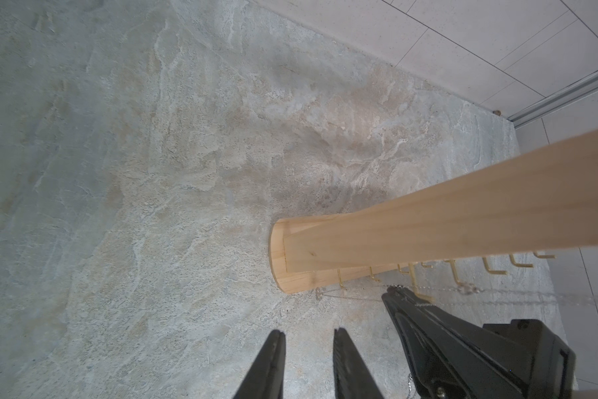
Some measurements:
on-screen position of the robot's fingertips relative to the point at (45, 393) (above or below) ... Above.
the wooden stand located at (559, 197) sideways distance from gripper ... Right 69 mm.
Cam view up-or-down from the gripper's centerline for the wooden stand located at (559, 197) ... Up.
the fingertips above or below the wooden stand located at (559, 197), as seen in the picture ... Below.
